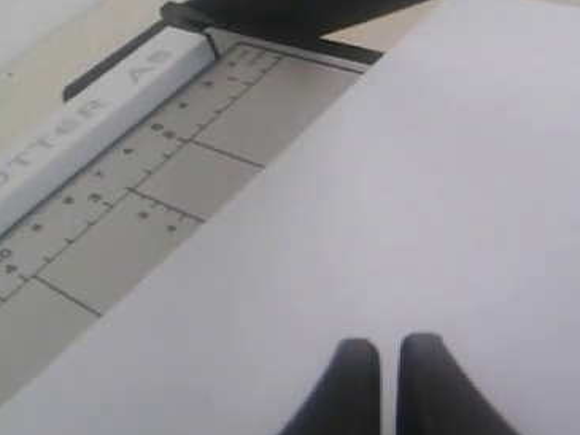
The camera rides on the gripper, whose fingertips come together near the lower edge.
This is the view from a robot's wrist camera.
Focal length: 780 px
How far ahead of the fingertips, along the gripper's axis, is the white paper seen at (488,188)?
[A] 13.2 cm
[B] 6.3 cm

[B]

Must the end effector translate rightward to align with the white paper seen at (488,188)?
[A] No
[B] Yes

[B]

